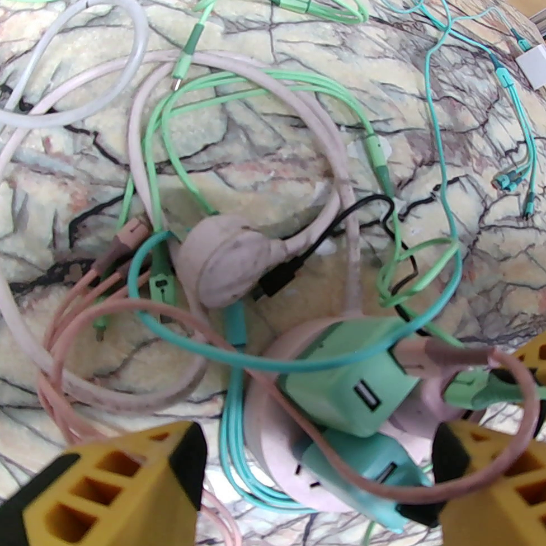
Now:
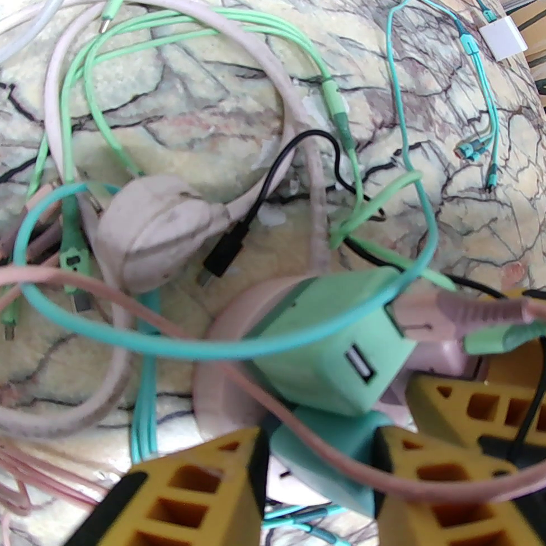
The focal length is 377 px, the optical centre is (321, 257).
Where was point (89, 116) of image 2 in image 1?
[168, 162]
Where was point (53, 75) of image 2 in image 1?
[135, 127]
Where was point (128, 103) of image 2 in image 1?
[200, 151]
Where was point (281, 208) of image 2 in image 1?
[332, 240]
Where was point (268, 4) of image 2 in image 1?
[314, 56]
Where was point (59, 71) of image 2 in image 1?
[139, 124]
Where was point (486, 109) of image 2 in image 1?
[524, 139]
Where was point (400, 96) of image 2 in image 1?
[439, 135]
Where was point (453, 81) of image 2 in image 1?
[490, 115]
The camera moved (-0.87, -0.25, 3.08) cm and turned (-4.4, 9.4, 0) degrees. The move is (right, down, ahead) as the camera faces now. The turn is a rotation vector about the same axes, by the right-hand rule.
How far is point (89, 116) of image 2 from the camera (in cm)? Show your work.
In image 1: (168, 162)
Lens distortion: too large to triangulate
Depth ≈ 11.9 cm
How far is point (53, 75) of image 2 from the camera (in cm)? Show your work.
In image 1: (135, 127)
Lens distortion: too large to triangulate
Depth ≈ 10.5 cm
